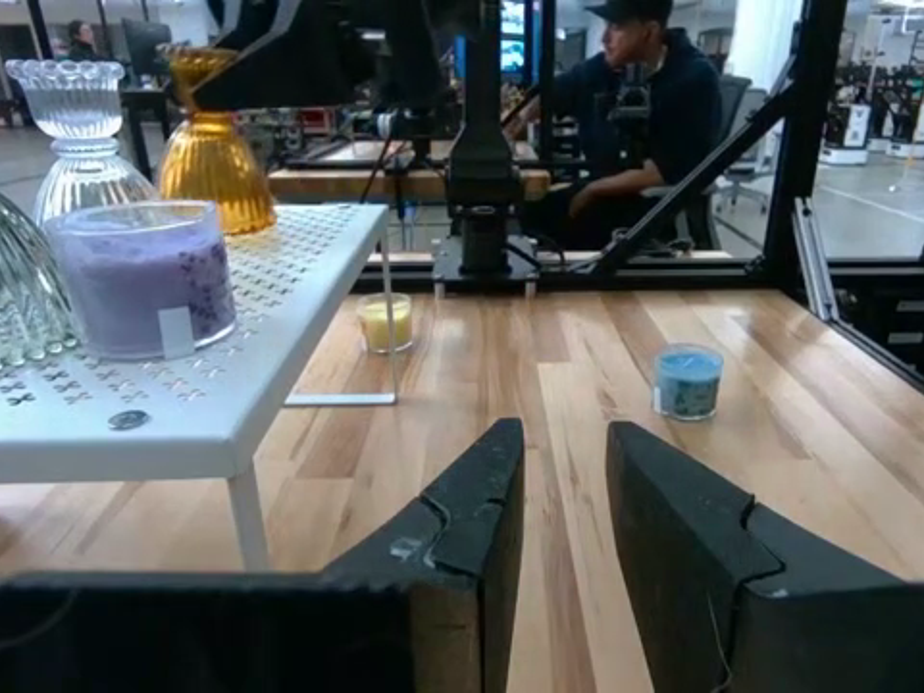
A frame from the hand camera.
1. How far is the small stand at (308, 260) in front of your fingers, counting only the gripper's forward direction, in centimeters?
~21.0 centimeters
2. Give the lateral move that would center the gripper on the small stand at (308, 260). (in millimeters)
Left 113 millimeters
